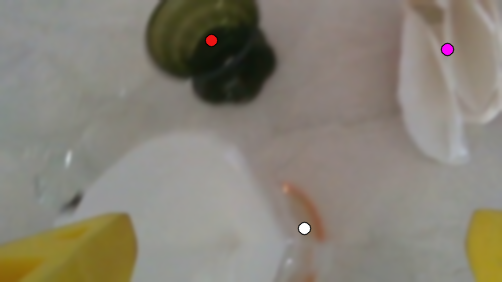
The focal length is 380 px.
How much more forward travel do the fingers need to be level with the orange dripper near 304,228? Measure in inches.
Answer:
6.8
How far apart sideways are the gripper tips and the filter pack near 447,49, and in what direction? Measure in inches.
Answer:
right by 4.5
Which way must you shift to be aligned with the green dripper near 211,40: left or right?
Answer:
left
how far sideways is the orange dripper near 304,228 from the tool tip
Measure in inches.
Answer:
right by 0.3
